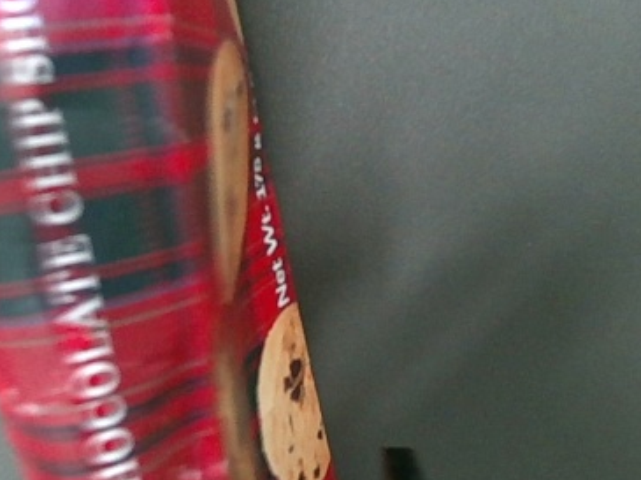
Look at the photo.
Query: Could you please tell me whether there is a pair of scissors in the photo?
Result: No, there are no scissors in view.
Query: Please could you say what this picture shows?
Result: A red tartan package with pictures of chocolate chip cookies and pale lettering is seen close up against a plain dark grey surface.
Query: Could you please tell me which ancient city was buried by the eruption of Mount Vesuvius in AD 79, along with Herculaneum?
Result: Pompeii
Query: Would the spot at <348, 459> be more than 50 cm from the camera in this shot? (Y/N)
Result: N
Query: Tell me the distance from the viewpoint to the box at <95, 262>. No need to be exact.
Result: roughly 8 cm
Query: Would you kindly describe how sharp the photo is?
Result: The photo is rather soft and blurry, especially on the left side.
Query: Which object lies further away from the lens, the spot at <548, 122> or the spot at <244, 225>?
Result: the spot at <548, 122>
